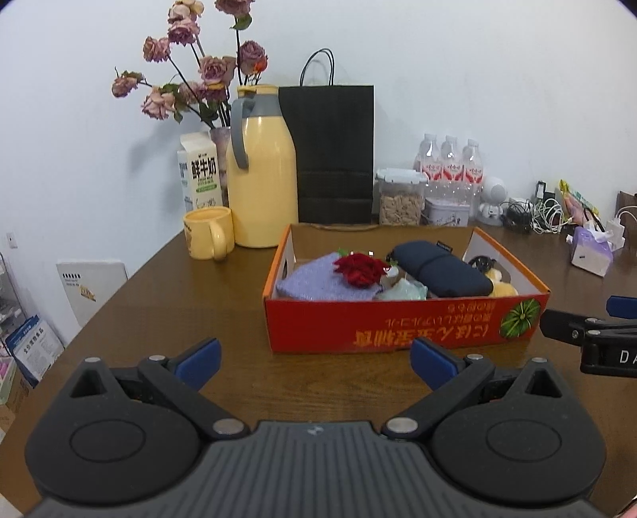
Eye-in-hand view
Is it correct to say that the snack jar @ <400, 201> sits nearer to the camera than the dark blue pouch @ <438, 269>? No
Which way does the dark blue pouch @ <438, 269> travel if it's shoved inward, toward the photo's middle, left or right? Left
If the photo is cropped starting at the lower edge, would the dark blue pouch @ <438, 269> be removed before the yellow jug @ <261, 167>? Yes
In a photo editor, should I drag the dark blue pouch @ <438, 269> right or left to bring it horizontally closer to the yellow jug @ <261, 167>? Left
If the yellow jug @ <261, 167> were nudged slightly to the left from the camera's view, would the yellow jug @ <261, 167> and the snack jar @ <400, 201> end up further apart or closer together? Further apart
If a radar at the camera scanned the scene, which of the snack jar @ <400, 201> or the red flower @ <358, 269> would give the longer echo delay? The snack jar
